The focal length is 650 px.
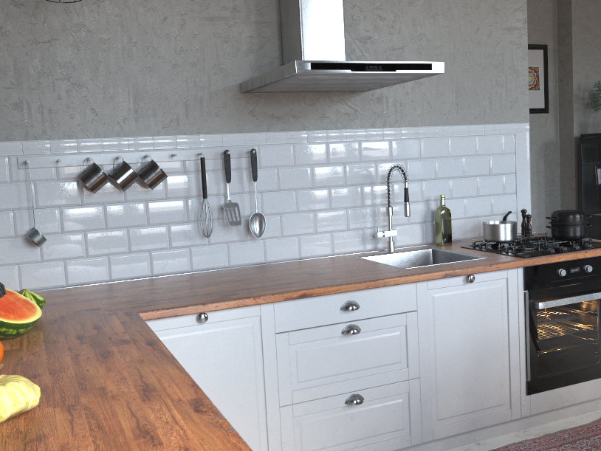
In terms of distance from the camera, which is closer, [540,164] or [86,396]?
[86,396]

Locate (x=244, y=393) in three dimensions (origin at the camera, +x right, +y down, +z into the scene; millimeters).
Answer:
(-219, 657, 2579)

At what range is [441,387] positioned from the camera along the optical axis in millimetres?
2951

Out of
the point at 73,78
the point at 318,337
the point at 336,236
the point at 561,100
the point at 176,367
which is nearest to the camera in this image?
the point at 176,367

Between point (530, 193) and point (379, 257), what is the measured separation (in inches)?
48.1

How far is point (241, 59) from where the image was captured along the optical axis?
3.24 metres

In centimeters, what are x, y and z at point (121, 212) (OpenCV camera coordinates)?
(-83, -6, 302)

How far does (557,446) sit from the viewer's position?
9.90ft

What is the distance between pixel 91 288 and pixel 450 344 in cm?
161

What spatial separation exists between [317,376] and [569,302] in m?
1.32

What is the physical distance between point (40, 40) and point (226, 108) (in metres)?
0.89

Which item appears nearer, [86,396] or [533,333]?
[86,396]

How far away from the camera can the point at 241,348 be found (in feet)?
8.39

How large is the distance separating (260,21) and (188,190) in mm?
930

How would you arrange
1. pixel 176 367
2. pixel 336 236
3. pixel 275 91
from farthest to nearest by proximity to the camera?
1. pixel 336 236
2. pixel 275 91
3. pixel 176 367

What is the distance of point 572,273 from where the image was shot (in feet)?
10.5

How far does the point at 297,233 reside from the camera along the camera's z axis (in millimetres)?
3379

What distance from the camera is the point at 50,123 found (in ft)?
9.56

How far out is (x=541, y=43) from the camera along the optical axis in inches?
254

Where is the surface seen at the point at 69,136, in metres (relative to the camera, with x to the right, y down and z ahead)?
(-1.04, -0.40, 2.95)

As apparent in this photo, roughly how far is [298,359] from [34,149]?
1.47 m

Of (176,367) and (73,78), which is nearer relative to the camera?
(176,367)

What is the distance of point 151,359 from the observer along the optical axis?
178 cm
